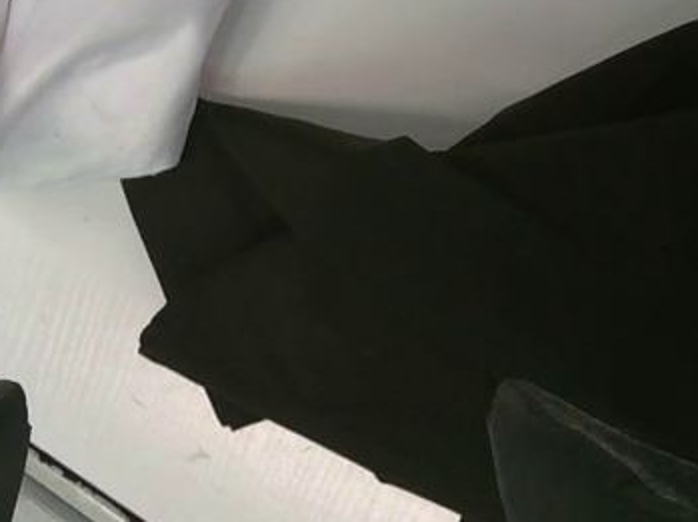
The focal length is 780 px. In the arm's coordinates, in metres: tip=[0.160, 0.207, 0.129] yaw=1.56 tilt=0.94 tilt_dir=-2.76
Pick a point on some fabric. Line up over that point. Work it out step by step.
Fabric: at (645, 245)
Spot straight below the gripper: (396, 348)
Offset right in the picture ≈ 0.066 m
Offset up in the picture ≈ 0.030 m
Picture right, in the arm's axes = (cos(yaw), sin(yaw)) = (cos(1.56), sin(1.56)) = (0.011, 1.000)
Picture up, in the arm's axes = (-sin(yaw), cos(yaw)) = (-1.000, 0.011)
Move = offset right × picture right + offset up × picture up = 0.066 × (0.011, 1.000) + 0.030 × (-1.000, 0.011) = (-0.029, 0.066) m
Target = tip + move = (0.160, 0.207) + (-0.029, 0.066) = (0.131, 0.273) m
Length of the move = √((-0.029)² + 0.066²) = 0.072 m
Already lined up (within 0.02 m)? 0.072 ≥ 0.02, so no
